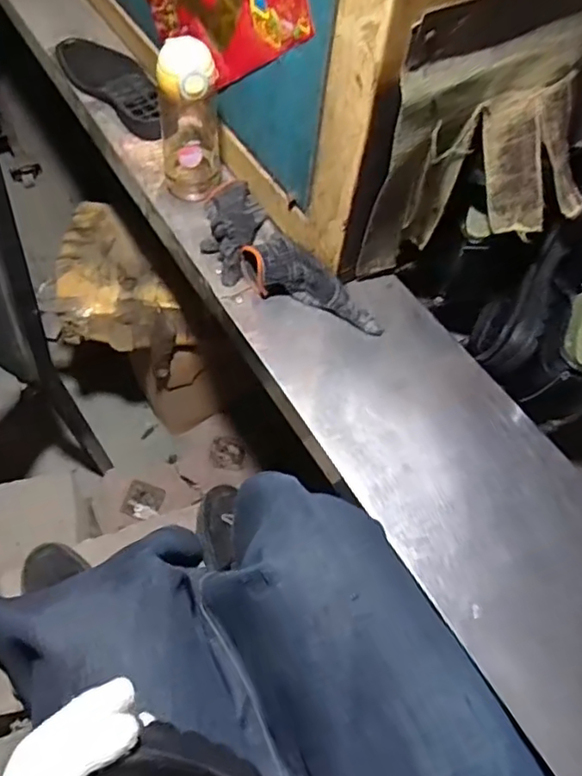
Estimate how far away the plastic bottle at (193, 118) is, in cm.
72.4
